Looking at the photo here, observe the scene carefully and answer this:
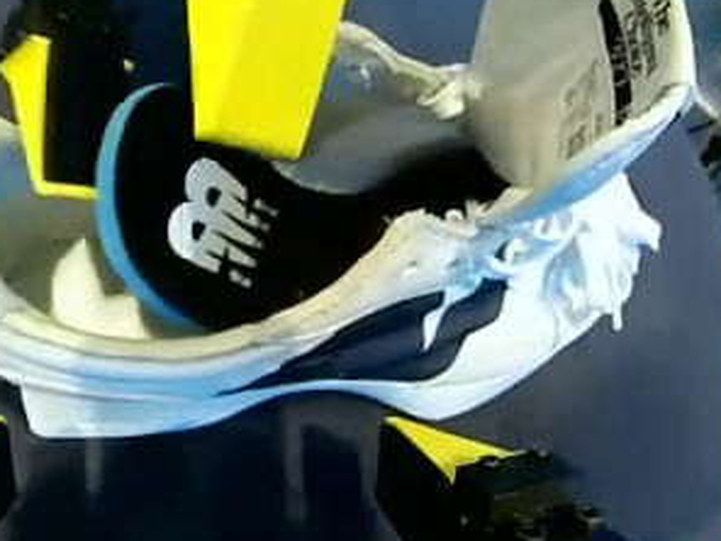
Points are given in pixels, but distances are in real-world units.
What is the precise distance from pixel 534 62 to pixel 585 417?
18.1 centimetres

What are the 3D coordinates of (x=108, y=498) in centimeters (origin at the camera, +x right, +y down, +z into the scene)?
(-8.7, 8.7, 16.1)

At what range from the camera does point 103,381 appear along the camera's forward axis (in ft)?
0.38

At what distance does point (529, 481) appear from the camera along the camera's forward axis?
7.7 centimetres

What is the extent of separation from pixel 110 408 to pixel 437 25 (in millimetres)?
302

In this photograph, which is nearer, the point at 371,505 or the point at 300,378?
the point at 300,378

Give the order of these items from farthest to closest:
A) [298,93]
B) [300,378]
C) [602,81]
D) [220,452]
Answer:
[220,452], [300,378], [602,81], [298,93]

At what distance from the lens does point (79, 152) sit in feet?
0.31

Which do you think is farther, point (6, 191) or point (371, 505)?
point (371, 505)

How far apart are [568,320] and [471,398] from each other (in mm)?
49

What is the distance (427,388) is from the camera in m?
0.19

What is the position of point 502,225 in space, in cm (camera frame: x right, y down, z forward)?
(3.5, -1.0, 12.1)

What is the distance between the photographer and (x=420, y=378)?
0.585 feet

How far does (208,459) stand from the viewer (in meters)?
0.18

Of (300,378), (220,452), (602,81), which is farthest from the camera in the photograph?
(220,452)

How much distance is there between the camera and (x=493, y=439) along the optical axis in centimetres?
21.7

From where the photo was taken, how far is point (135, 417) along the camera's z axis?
0.516 ft

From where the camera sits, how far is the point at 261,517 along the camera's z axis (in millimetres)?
177

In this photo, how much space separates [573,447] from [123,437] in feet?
0.67

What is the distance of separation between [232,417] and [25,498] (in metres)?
0.09

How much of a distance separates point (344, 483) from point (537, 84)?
15.4 centimetres

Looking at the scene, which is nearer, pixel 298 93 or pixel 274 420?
pixel 298 93

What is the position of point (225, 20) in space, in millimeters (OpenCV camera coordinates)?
(-18, -37, 68)
